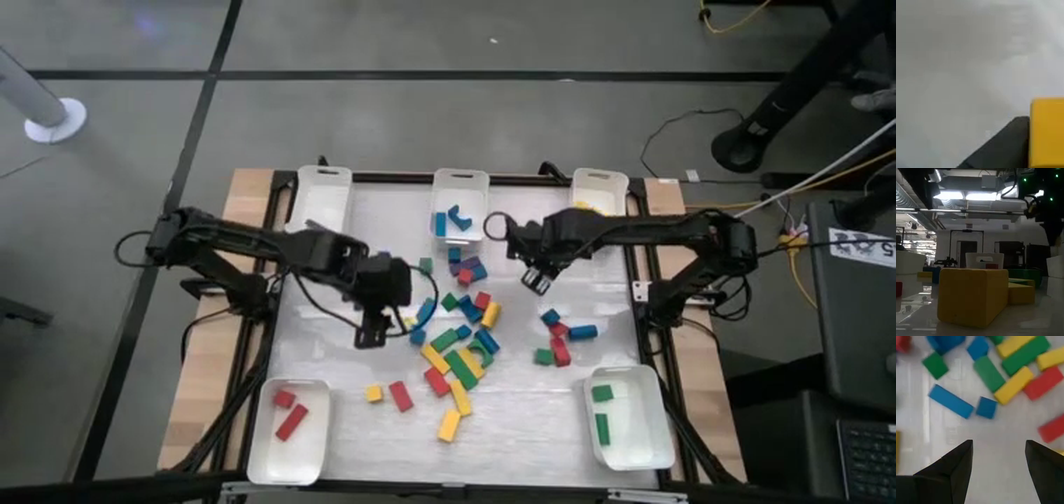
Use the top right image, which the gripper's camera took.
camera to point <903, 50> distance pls 19.9 centimeters.
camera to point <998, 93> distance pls 21.1 centimeters.
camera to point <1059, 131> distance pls 9.1 centimeters.
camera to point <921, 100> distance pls 20.7 centimeters.
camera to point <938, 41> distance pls 20.0 centimeters.
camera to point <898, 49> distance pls 19.9 centimeters.
